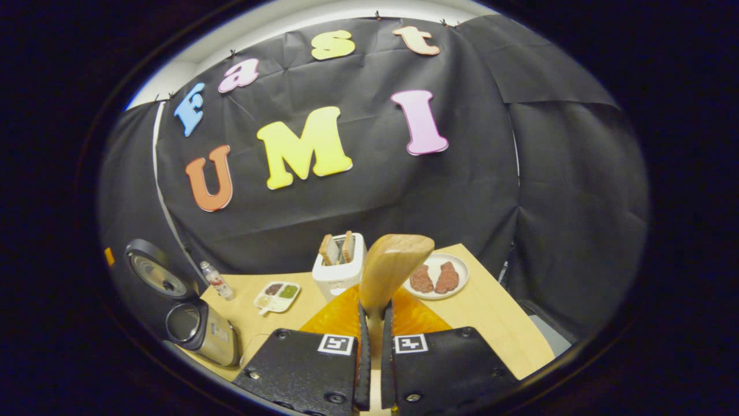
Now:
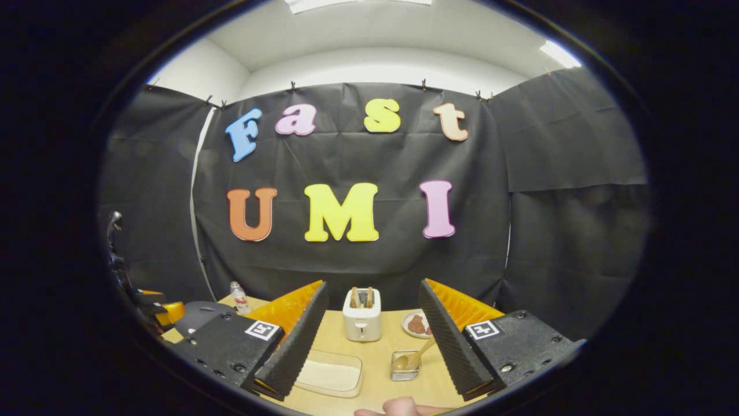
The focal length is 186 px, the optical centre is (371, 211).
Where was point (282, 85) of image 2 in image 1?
[223, 57]
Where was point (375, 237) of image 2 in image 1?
[348, 165]
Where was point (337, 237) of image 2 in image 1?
[303, 175]
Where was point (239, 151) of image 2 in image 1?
[189, 125]
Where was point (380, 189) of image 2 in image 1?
[343, 110]
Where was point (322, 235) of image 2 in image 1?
[286, 178]
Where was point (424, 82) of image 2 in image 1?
[377, 13]
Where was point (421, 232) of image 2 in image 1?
[404, 149]
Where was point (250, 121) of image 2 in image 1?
[195, 95]
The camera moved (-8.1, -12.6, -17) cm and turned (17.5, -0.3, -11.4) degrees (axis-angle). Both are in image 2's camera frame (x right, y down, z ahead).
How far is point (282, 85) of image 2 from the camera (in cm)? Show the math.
Same point in image 1: (223, 57)
Lens distortion: too large to triangulate
Depth by eye ≈ 89.9 cm
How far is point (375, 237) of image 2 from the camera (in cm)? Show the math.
Same point in image 1: (348, 165)
Lens distortion: too large to triangulate
Depth by eye ≈ 86.3 cm
